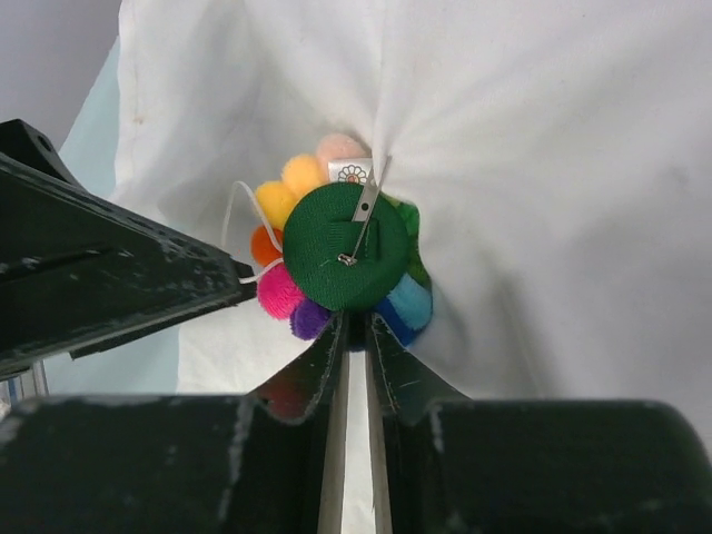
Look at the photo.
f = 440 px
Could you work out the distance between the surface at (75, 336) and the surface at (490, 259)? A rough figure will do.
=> 120 millimetres
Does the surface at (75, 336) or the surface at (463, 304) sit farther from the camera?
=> the surface at (463, 304)
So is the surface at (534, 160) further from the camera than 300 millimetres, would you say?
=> nope
